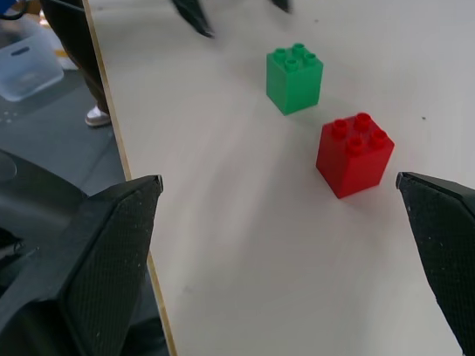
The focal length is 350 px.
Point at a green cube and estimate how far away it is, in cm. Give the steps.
Location: (294, 70)
Opposite edges: (294, 44), (294, 111)
Apparent span = 111 - 44 = 67 px
Physical span ≈ 4.8 cm
Depth = focal length × physical span / apparent span = 350 × 4.8 / 67 = 25.1 cm
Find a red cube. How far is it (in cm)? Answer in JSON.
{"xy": [354, 148], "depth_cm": 18.5}
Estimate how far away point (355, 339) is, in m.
0.156
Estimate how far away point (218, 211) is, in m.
0.204
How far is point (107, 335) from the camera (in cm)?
6.6
